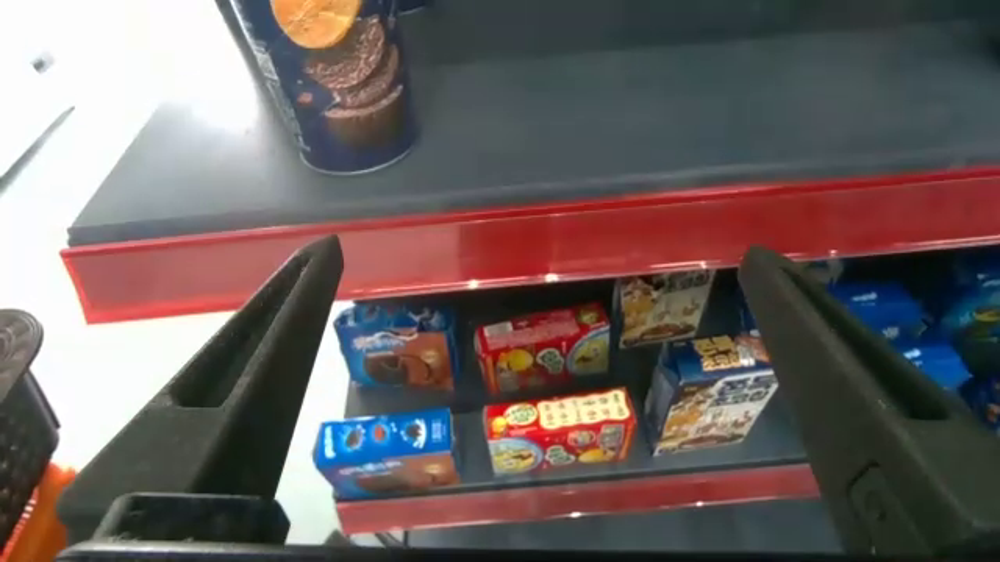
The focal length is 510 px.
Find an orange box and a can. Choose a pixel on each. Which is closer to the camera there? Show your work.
Orange box: at (564, 430), depth ≈ 49.8 cm
Can: at (324, 41), depth ≈ 20.6 cm
Depths: 20.6 < 49.8
Closer: can
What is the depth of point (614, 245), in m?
0.25
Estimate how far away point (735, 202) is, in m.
0.24
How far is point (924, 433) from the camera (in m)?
0.07
